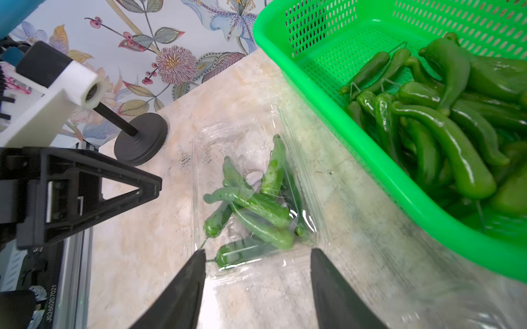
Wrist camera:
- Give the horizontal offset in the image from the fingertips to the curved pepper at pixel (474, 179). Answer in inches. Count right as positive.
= +6.6
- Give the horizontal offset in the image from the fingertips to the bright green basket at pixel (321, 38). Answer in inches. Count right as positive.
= +4.5
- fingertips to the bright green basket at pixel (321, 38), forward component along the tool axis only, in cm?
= 32.8
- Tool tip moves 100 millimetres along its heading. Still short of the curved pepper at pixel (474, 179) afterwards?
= No.
